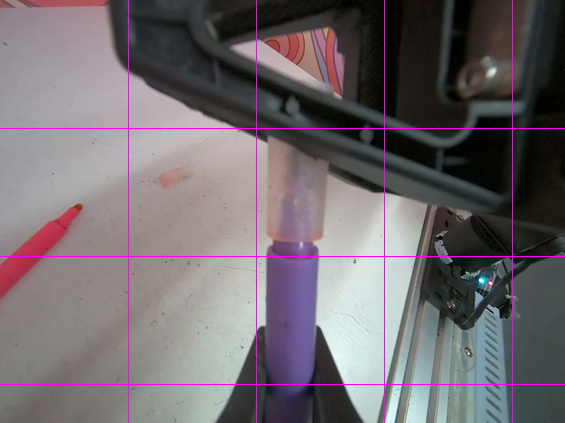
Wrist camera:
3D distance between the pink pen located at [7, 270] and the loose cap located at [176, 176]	15.4 centimeters
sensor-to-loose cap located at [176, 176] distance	28.5 centimeters
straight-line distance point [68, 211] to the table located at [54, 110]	15.4 centimeters
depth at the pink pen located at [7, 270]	18.1 centimeters
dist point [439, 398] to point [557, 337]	26.0 centimeters
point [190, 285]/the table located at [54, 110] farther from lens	The table located at [54, 110]
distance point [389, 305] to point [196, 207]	25.4 centimeters
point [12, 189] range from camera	22.5 centimeters
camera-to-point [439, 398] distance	24.0 centimeters
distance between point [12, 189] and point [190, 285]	18.5 centimeters
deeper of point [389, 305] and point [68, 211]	Point [389, 305]
